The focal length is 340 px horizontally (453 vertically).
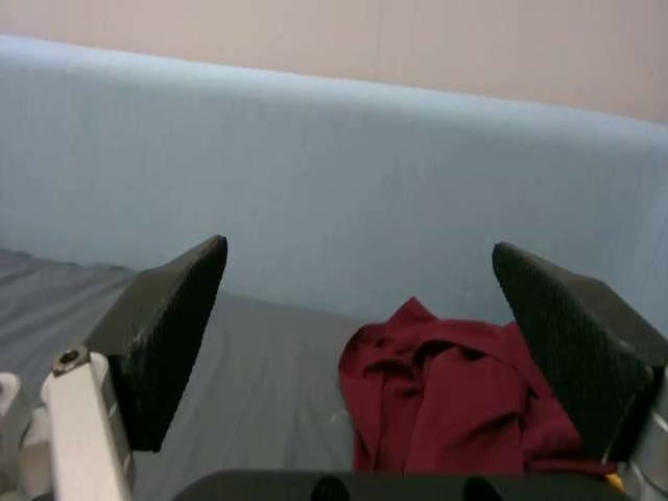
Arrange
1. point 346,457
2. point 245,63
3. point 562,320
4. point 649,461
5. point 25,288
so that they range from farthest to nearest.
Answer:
point 245,63 > point 25,288 > point 346,457 > point 562,320 > point 649,461

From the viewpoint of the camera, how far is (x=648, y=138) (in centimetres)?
64.7

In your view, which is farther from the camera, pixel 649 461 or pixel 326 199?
pixel 326 199

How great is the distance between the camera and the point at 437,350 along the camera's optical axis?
1.648 ft

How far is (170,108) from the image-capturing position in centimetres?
69.1

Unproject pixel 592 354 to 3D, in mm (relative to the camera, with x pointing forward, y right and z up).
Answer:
(83, 65, -19)

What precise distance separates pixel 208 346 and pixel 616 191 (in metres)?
0.802

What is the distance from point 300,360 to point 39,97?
2.291 ft

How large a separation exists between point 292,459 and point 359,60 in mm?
637

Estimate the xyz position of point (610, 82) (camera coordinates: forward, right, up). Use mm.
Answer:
(739, 620, 283)

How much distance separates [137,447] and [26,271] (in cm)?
81.4

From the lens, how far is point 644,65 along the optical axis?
0.726m

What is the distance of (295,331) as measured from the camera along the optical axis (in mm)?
610

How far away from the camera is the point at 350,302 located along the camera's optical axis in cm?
74.8

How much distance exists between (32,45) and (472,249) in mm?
984

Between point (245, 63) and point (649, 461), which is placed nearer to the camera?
point (649, 461)

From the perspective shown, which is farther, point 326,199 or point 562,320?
point 326,199

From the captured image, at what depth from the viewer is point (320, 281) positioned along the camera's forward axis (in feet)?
2.438

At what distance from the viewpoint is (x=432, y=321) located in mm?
565

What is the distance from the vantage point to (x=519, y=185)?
67.2cm

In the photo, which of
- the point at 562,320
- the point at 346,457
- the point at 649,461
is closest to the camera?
the point at 649,461

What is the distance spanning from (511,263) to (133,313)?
116 millimetres

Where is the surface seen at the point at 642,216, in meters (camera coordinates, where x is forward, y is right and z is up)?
(0.664, 0.621, 0.054)
